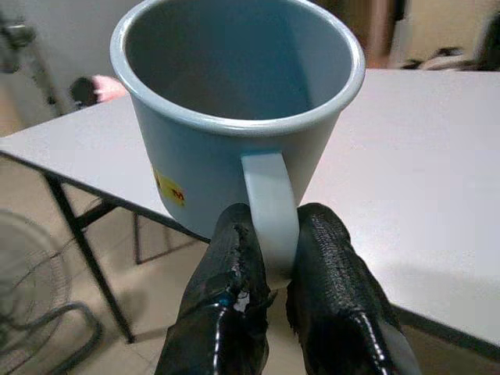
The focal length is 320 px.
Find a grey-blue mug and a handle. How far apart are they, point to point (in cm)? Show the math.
Grey-blue mug: at (255, 144), depth ≈ 8.5 cm
Handle: at (273, 208), depth ≈ 7.6 cm
Difference in the image plane ≈ 1.7 cm
Depth difference = 8.5 - 7.6 = 0.9 cm
Distance = √(difference in the image plane² + depth difference²) = √(1.7² + 0.9²) = 1.9 cm
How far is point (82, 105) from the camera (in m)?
0.92
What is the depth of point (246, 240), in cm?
6.9
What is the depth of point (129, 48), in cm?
10.1
